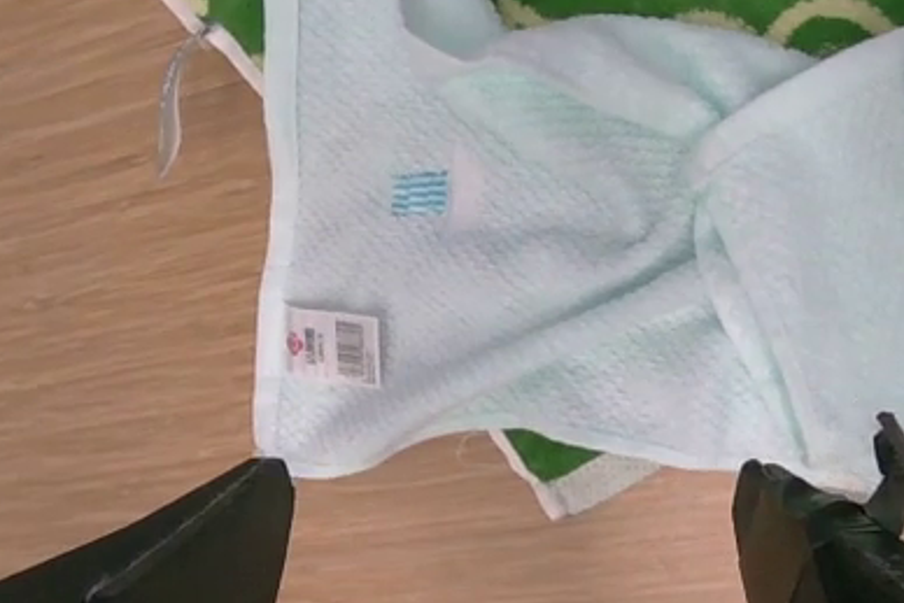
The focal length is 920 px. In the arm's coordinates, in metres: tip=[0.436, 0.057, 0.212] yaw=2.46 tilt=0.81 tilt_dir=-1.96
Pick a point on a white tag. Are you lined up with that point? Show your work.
White tag: pixel (327, 343)
Where the gripper would land if lowered vertically: (668, 364)
Offset right in the picture: about -0.136 m
Offset up in the picture: about 0.004 m
Picture right, in the arm's axes = (cos(yaw), sin(yaw)) = (cos(2.46), sin(2.46)) = (-0.777, 0.630)
Picture up, in the arm's axes = (-sin(yaw), cos(yaw)) = (-0.630, -0.777)
Move = offset right * picture right + offset up * picture up = -0.136 * (-0.777, 0.630) + 0.004 * (-0.630, -0.777) = (0.103, -0.089) m
Goal = tip + move = (0.436, 0.057) + (0.103, -0.089) = (0.539, -0.032) m
Length of the move = sqrt(0.103^2 + (-0.089)^2) = 0.136 m
Lined up (within 0.02 m)? 0.136 >= 0.02, so no
